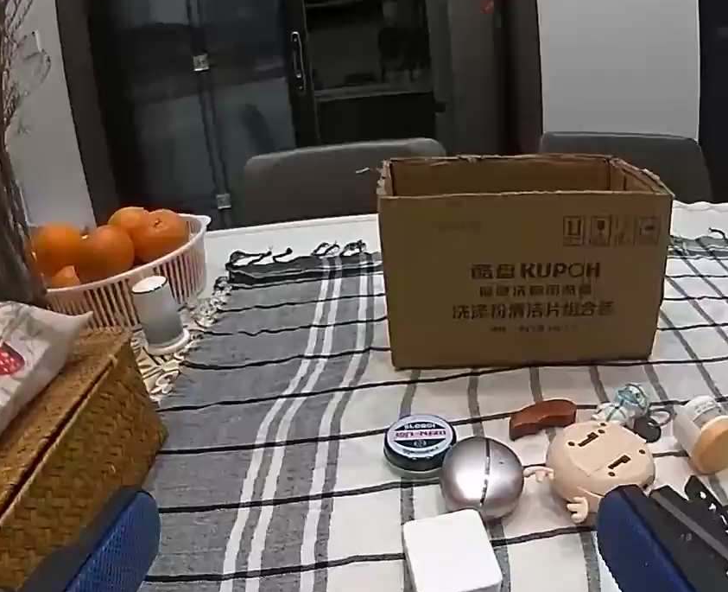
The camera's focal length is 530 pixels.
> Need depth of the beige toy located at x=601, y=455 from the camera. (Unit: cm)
Roughly 28.1 cm.
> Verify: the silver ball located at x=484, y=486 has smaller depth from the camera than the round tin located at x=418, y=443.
Yes.
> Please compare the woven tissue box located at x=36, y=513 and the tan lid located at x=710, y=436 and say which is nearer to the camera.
The woven tissue box.
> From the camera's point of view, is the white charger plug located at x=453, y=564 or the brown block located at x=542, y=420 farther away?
The brown block.
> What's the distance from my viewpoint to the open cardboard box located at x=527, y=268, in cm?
Roughly 38.9 cm.
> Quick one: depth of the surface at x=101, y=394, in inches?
Roughly 12.3 in.
